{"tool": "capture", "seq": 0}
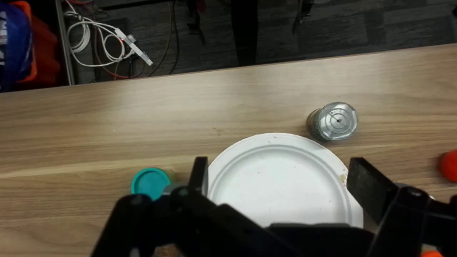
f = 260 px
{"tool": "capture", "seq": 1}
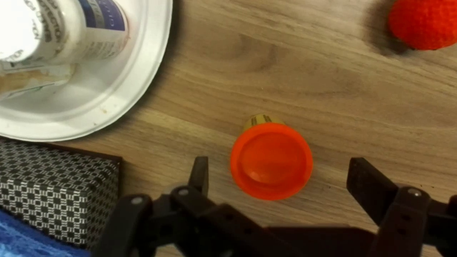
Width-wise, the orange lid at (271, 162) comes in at 5.2 cm.
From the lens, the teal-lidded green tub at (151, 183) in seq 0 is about 32.8 cm away.
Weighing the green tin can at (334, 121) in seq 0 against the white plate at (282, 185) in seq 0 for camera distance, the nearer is the green tin can.
